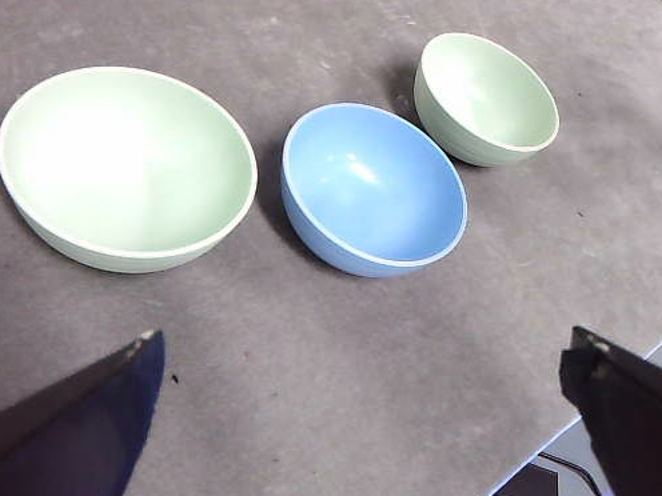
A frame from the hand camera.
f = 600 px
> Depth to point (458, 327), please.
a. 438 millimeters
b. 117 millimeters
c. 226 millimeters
a
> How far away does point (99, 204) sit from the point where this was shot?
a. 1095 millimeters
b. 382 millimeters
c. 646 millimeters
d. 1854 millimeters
b
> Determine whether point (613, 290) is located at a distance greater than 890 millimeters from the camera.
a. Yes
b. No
b
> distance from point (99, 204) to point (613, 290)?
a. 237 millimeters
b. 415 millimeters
b
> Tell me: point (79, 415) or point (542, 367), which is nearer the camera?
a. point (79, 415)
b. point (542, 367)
a
